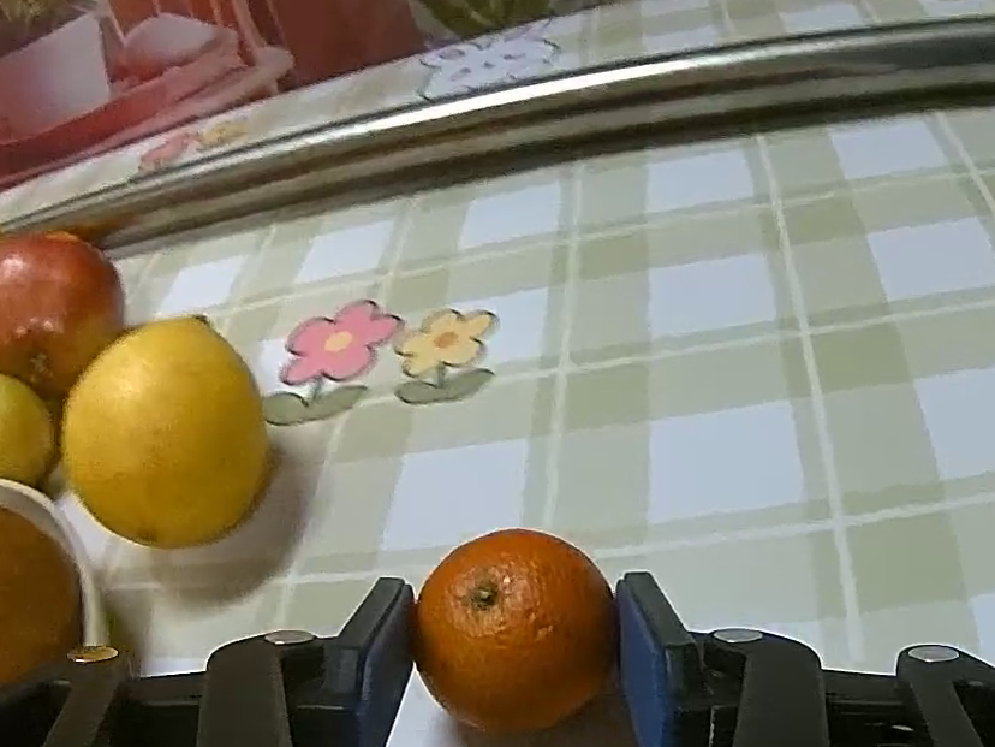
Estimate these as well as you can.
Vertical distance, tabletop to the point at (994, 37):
0.02 meters.
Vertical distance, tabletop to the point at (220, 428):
0.03 meters.
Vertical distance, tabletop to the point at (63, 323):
0.03 meters.
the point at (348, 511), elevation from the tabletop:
0.00 meters.
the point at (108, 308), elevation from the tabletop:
0.03 meters.
